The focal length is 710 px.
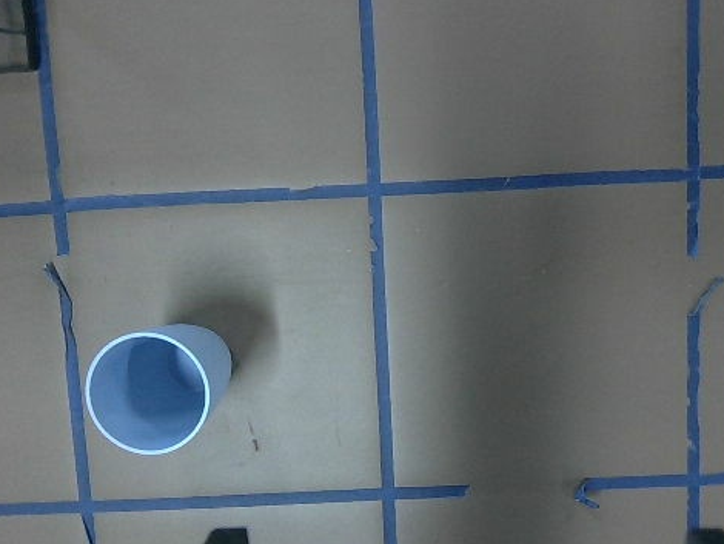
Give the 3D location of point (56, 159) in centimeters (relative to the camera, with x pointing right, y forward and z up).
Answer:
(-23.1, 55.8, 8.5)

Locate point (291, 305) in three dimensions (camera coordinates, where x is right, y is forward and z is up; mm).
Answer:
(-54, 555, -26)

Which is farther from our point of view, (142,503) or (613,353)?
(142,503)

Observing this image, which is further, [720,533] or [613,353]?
[613,353]

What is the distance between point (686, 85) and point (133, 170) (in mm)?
420

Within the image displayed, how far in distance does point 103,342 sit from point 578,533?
404mm

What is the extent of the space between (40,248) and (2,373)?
104 mm

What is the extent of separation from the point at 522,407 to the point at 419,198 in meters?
0.182

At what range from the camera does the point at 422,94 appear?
53.4 centimetres

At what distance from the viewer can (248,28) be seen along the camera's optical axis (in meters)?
0.538

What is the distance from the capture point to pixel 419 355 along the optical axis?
0.552 metres

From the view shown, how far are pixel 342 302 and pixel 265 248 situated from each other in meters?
0.072

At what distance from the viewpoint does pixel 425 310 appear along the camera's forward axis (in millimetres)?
548

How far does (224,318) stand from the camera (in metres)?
0.560

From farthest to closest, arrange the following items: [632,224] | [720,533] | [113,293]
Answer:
[113,293], [632,224], [720,533]

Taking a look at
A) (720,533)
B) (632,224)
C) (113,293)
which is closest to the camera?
(720,533)

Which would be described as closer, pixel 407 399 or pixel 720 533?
pixel 720 533

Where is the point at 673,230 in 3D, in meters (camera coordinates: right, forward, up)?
(0.237, 0.529, 0.032)

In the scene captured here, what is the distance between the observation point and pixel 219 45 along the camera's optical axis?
54.1 centimetres

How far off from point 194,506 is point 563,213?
37.0cm

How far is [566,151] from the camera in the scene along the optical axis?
0.530 m

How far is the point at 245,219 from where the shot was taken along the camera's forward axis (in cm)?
55.2

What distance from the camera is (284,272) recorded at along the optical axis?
0.553 m
